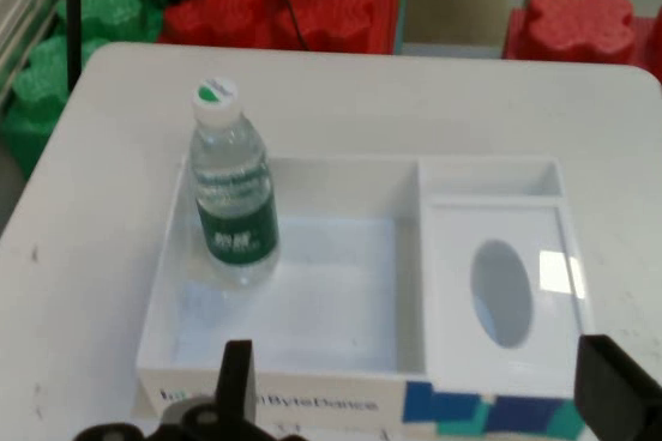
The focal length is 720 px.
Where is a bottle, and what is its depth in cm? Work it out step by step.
Location: (228, 156)
Endpoints: (193, 186), (270, 176)
Span in pixels = √((270 - 193)² + (186 - 176)²) = 78 px
Real span ≈ 5.6 cm
Distance from the camera = focal length × real span / span in pixels = 720 × 5.6 / 78 = 51.7 cm
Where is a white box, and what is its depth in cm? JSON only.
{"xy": [380, 296], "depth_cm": 59.2}
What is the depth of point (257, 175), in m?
0.516
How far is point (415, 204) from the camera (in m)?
0.590
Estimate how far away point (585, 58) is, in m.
0.840
